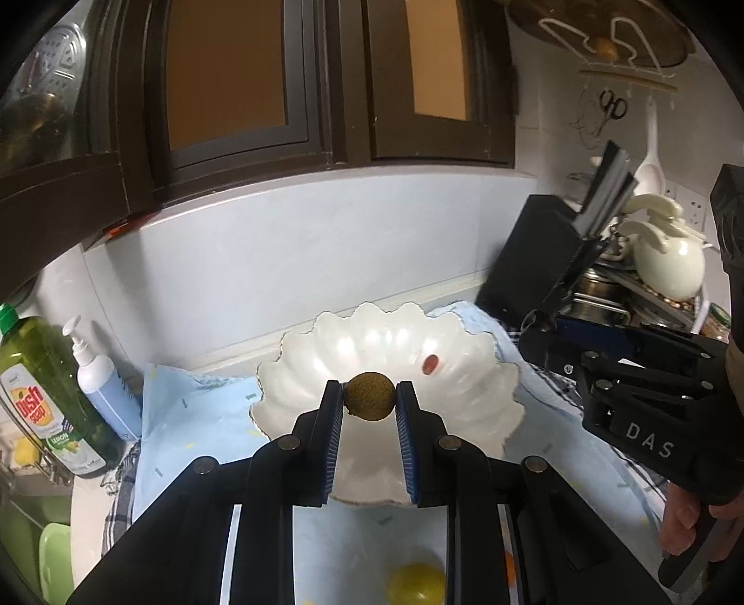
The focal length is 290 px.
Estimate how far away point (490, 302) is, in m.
0.465
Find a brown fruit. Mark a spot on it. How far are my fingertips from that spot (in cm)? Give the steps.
Where the fingertips would meet: at (368, 391), depth ≈ 13.1 cm
Brown fruit: at (370, 391), depth ≈ 11.5 cm
Forward = object depth − fingertip depth = 11.5 − 13.1 = -1.6 cm
Right of the fingertips ≈ 0.1 cm
Down from the fingertips ≈ -0.4 cm
Total distance = √(forward² + right² + down²) = √((-1.6)² + 0.1² + (-0.4)²) = 1.7 cm
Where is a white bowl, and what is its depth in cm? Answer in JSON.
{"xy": [471, 387], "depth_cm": 31.6}
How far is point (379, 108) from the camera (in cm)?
34.1
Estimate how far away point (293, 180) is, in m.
0.315
